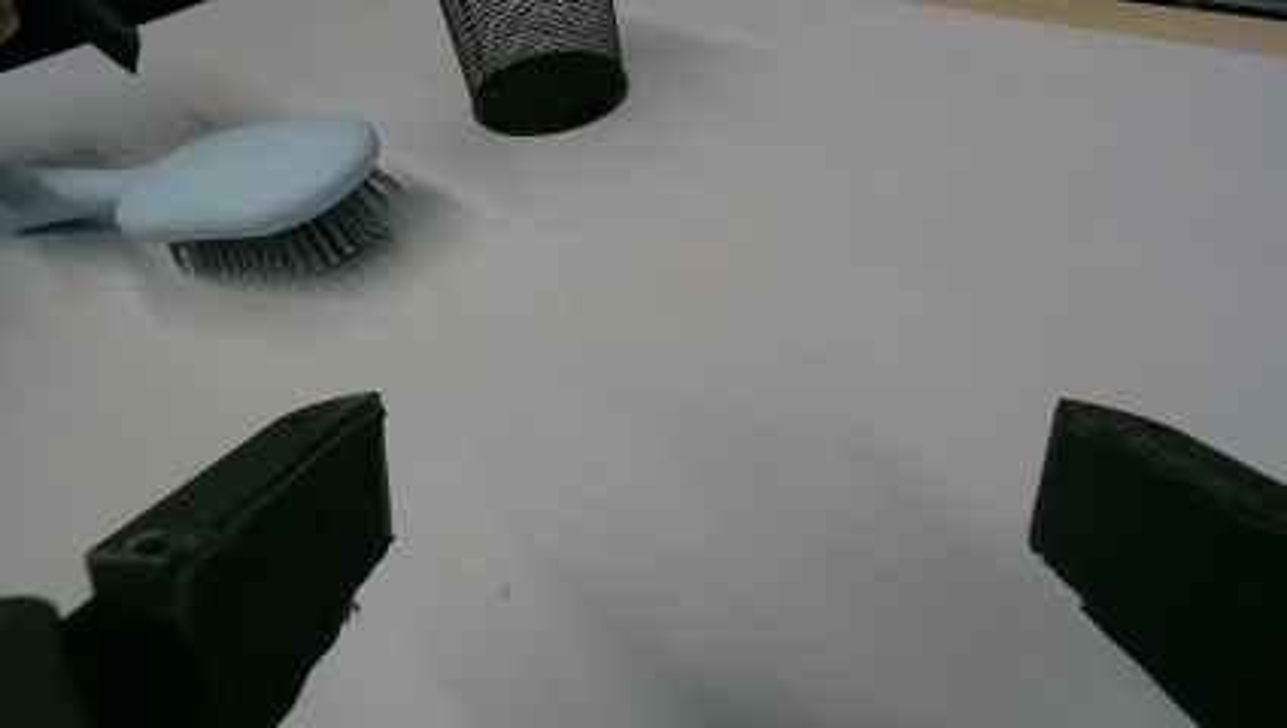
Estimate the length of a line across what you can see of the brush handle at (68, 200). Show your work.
Real size ≈ 2.2 cm
Edge pixels: (68, 171), (68, 219)
Size in the image = 219 − 171 = 48 px
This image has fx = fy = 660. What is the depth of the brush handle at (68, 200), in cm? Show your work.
Depth = focal length × real size / size in the image = 660 × 2.2 / 48 = 30.3 cm
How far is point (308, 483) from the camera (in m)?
0.070
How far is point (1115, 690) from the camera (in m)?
0.136
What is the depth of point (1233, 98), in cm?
27.4
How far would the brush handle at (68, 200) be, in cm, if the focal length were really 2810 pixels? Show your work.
Depth = focal length × real size / size in the image = 2810 × 2.2 / 48 = 128.8 cm
